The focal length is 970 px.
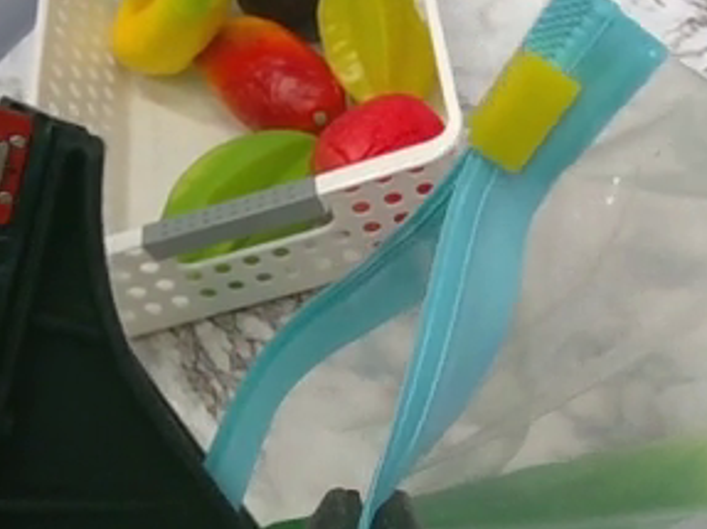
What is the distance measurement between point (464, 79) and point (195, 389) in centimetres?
22.1

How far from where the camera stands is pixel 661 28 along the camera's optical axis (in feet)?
1.696

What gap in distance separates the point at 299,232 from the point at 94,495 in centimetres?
24.4

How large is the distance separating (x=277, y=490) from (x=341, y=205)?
5.11 inches

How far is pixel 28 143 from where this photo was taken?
0.597 feet

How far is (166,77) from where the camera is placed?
23.51 inches

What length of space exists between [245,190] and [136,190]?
10.9 centimetres

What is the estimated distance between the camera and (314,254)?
45.8cm

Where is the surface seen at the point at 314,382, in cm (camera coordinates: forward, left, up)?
(45.6, 1.8, -5.6)

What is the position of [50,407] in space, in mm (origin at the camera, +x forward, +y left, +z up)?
(201, 62, -30)

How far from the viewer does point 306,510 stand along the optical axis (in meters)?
0.419

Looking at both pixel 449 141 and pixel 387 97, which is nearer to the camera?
pixel 449 141

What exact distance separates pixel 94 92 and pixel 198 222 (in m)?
0.181

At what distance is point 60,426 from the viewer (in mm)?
203

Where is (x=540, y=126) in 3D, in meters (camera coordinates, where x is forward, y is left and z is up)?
(0.143, -0.027, 0.020)

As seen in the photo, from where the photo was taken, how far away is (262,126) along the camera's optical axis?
1.709ft

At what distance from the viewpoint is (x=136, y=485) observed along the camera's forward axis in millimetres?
212

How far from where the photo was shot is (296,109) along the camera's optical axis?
509 millimetres

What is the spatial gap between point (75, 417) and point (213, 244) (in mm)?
228
